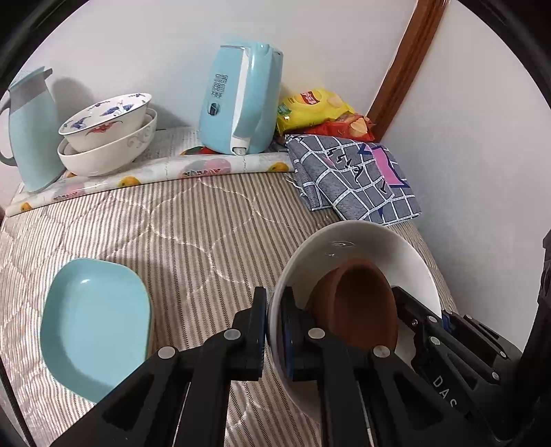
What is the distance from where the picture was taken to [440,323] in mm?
91

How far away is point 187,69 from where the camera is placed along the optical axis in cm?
29.6

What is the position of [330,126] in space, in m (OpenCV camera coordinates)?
(0.122, -0.241, 0.390)

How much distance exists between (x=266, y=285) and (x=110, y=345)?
0.192 m

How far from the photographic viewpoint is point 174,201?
0.276m

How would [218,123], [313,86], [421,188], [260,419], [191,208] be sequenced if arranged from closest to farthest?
[260,419], [191,208], [218,123], [313,86], [421,188]

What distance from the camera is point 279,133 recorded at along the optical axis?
390mm

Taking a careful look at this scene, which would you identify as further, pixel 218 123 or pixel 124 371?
pixel 218 123

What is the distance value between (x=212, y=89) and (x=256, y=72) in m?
0.105

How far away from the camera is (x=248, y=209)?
30.1 cm

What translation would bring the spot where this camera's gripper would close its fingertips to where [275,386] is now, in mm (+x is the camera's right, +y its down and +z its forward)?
(4, 116, 49)

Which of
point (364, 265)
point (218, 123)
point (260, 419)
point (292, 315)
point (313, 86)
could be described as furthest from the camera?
point (313, 86)

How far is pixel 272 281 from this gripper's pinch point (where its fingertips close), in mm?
118

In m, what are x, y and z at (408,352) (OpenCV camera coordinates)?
(0.097, 0.081, 0.112)

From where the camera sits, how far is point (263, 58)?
0.647 feet

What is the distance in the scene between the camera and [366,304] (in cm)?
12.9

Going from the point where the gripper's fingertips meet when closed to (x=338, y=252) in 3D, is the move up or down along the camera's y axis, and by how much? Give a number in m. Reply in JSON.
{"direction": "up", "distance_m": 0.026}

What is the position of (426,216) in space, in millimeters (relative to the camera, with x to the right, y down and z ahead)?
(422, -63, 467)

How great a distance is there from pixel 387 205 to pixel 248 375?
40.4cm

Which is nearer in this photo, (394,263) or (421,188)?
(394,263)

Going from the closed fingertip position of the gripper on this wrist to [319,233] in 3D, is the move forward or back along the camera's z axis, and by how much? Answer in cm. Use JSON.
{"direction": "back", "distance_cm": 2.1}

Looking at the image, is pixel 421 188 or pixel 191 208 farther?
pixel 421 188

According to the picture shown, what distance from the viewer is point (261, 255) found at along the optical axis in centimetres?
26.3

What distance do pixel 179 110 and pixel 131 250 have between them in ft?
1.091

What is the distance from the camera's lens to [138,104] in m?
0.280

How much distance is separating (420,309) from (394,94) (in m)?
0.623

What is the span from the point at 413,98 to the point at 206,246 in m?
0.644
